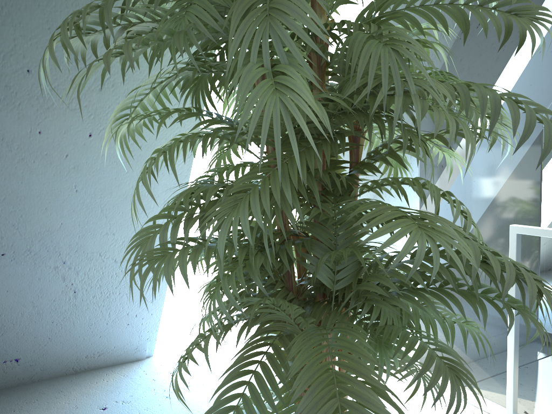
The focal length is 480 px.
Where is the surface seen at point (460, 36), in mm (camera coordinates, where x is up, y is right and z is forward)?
(747, 809, 2100)

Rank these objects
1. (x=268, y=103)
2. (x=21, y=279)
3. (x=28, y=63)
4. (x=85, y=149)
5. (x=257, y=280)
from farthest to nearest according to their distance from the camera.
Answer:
(x=21, y=279), (x=85, y=149), (x=28, y=63), (x=257, y=280), (x=268, y=103)

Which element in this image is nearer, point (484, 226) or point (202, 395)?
point (484, 226)

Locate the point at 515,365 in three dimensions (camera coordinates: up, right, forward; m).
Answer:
(-0.61, 0.92, 1.84)

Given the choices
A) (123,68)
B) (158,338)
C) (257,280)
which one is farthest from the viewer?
(158,338)

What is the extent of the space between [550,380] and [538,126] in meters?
0.98

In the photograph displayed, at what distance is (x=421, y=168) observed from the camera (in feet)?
7.70

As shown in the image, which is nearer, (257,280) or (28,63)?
(257,280)

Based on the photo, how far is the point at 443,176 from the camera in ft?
7.33

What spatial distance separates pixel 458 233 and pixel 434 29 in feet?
1.72

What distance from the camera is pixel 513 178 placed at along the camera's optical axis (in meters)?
1.92

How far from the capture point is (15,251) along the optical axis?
191cm

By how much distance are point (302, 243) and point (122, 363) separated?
82.7 inches

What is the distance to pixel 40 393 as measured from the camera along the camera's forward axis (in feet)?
7.82

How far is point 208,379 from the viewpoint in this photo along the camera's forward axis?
2.49 meters

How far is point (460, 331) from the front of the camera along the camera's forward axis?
2.21 m

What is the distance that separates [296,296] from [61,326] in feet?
5.59

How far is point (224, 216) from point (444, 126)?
1686 mm

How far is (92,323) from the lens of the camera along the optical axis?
2397 millimetres

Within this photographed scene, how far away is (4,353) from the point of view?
228 cm

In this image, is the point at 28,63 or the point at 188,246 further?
the point at 28,63

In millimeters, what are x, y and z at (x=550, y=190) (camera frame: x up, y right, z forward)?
(62, 1031, 1794)

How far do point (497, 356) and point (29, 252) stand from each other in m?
2.00
